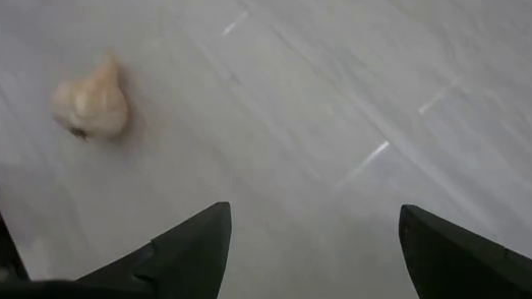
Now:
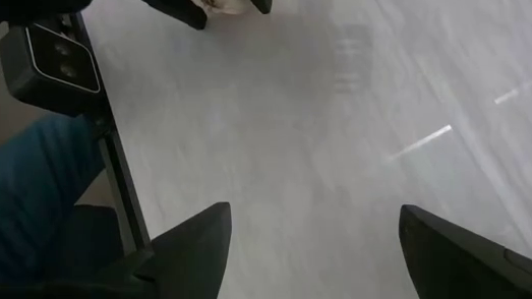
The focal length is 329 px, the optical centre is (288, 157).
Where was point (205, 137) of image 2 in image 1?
[111, 239]
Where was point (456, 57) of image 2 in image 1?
[312, 121]
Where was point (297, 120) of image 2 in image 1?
[192, 205]
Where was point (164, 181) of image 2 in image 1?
hidden
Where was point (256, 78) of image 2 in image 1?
[150, 173]
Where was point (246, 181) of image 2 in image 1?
hidden
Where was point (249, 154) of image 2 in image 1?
hidden
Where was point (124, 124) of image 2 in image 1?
[29, 244]
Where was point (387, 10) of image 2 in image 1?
[250, 92]
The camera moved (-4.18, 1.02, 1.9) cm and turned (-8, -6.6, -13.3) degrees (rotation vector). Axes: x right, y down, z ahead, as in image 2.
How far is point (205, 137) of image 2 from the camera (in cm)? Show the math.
In image 1: (111, 239)
Lens distortion: small
Corrected for the turn = (111, 239) rotated by (8, 6.6, 13.3) degrees = (152, 153)
Disparity in x = 152 − 205 = -53 px
Pixels from centre = 152 − 288 = -136 px
Depth = (focal length × move right − pixels from centre × move ahead) ÷ disparity = (329 × (-4.18) − (-136) × 1.9) ÷ (-53) = (-1375.22 − (-258.4)) ÷ (-53) = -1116.82 ÷ (-53) = 21.1 cm
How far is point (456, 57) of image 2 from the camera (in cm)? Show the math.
In image 1: (312, 121)
Lens distortion: small
Corrected for the turn = (312, 121) rotated by (8, 6.6, 13.3) degrees = (365, 84)
Disparity in x = 365 − 456 = -91 px
Pixels from centre = 365 − 288 = 77 px
Depth = (focal length × move right − pixels from centre × move ahead) ÷ disparity = (329 × (-4.18) − 77 × 1.9) ÷ (-91) = (-1375.22 − 146.3) ÷ (-91) = -1521.52 ÷ (-91) = 16.7 cm
